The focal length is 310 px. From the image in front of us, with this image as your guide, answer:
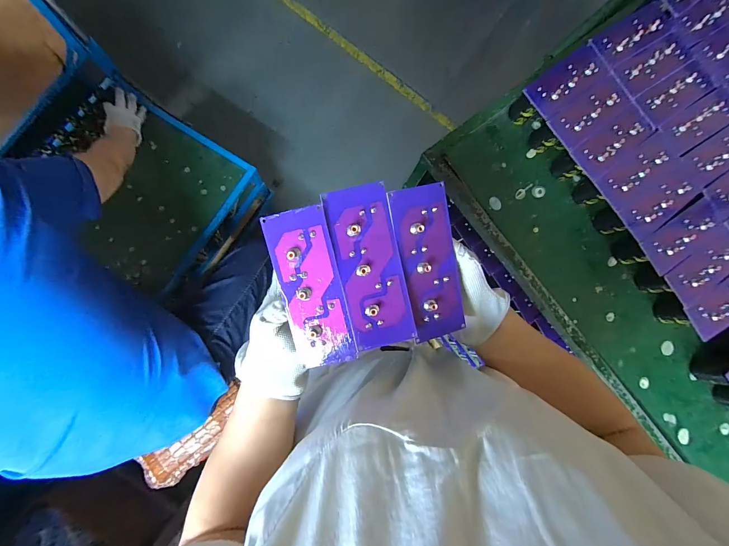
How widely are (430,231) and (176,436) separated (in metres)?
0.687

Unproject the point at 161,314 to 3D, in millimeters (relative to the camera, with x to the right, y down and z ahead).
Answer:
(-405, 83, 623)

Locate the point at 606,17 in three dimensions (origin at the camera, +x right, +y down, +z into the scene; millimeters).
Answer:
(409, -433, 528)

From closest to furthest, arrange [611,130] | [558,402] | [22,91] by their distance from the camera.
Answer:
[558,402] < [611,130] < [22,91]

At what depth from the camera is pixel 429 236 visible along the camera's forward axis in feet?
0.906

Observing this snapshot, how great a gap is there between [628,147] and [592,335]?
276 mm

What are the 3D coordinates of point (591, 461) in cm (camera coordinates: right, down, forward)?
(14.1, 11.7, 19.4)

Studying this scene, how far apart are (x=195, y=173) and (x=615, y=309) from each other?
44.58 inches

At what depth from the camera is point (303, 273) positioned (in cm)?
26.7

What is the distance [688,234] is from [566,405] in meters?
0.351

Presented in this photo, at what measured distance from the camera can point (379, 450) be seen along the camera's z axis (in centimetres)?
19.9

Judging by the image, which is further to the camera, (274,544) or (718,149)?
(718,149)

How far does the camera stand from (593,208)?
48.9cm

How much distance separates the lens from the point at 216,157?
1009 mm

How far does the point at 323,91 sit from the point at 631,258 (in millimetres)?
1625

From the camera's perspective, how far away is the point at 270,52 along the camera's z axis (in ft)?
5.111

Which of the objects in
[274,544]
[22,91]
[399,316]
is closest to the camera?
[274,544]

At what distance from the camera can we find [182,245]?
3.204ft

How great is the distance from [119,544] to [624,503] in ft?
4.918

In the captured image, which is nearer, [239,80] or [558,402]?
[558,402]

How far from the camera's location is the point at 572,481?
18.1 centimetres

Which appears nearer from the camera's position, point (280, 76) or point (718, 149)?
point (718, 149)

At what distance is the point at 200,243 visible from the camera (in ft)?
3.291
